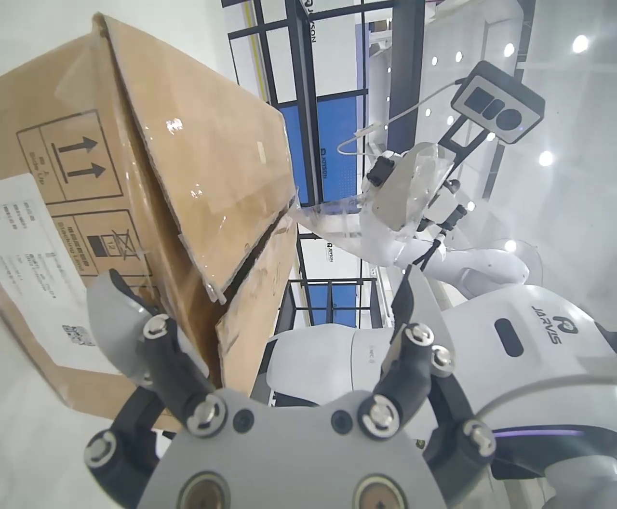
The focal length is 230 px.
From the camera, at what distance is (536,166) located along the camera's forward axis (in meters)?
3.652

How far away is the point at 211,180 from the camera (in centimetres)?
13.3

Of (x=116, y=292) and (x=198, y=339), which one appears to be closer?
(x=116, y=292)

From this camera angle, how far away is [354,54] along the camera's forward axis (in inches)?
84.31

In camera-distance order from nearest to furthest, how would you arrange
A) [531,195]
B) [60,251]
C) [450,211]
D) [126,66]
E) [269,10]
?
[126,66], [60,251], [450,211], [269,10], [531,195]

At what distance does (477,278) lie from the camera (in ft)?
1.622

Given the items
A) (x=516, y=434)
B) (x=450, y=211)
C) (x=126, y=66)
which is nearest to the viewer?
(x=126, y=66)

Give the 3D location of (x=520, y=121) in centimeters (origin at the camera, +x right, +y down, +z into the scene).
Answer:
(18.1, -11.0, 16.9)

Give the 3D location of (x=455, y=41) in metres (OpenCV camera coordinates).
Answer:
(3.269, -4.423, 4.262)

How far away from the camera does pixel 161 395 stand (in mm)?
62

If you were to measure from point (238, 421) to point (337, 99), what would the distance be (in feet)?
9.696

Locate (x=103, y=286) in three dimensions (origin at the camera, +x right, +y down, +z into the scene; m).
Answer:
(-0.069, 0.010, 0.080)

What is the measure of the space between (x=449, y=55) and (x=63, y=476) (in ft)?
23.040

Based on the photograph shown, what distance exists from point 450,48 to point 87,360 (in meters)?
6.944

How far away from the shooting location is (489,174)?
456.5 cm

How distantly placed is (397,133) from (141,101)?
0.904 meters

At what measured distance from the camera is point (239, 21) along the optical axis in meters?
1.861

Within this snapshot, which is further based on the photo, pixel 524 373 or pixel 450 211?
pixel 524 373

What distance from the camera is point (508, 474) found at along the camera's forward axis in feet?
1.292

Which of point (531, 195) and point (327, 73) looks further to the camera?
point (531, 195)

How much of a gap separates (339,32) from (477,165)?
431.2 cm

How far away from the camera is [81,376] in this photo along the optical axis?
15.7 cm
